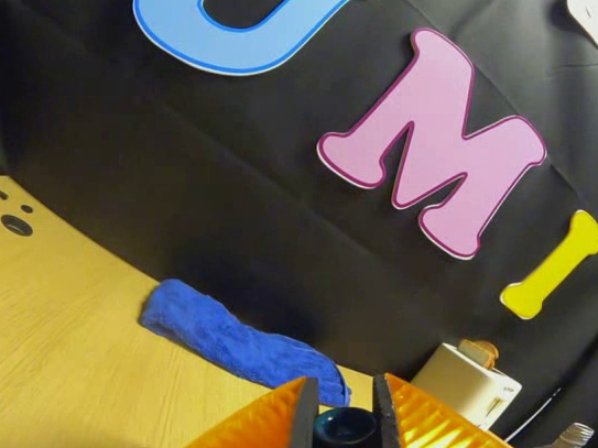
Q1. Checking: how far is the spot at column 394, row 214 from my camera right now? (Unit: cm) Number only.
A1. 55.7

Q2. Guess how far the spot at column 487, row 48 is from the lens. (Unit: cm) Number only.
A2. 50.2

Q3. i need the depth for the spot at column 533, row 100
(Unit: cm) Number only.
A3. 53.1

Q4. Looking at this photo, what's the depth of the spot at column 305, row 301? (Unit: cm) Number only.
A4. 59.2

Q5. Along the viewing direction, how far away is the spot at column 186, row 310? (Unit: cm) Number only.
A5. 48.1

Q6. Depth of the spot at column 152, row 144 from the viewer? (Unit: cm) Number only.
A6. 49.4

